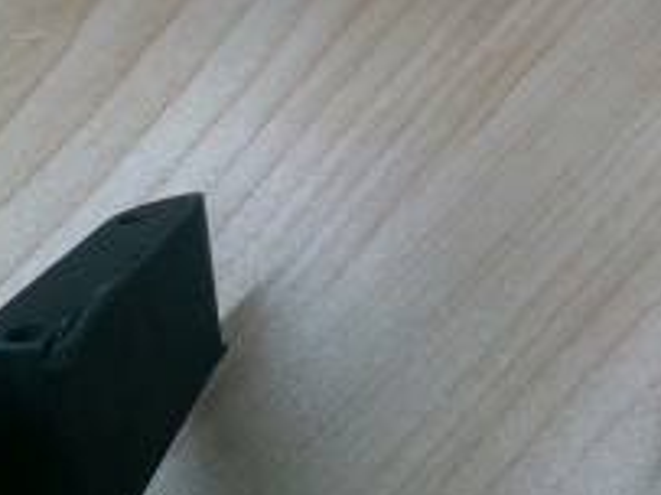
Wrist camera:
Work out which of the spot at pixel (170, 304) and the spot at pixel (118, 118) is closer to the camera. the spot at pixel (170, 304)
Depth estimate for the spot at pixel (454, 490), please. ~0.092 m
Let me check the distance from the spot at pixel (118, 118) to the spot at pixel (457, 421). ~0.075 m
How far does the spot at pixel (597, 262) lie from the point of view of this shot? ~0.102 m
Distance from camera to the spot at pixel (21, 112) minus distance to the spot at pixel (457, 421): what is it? ~0.032 m
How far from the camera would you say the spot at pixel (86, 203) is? ~0.118 m
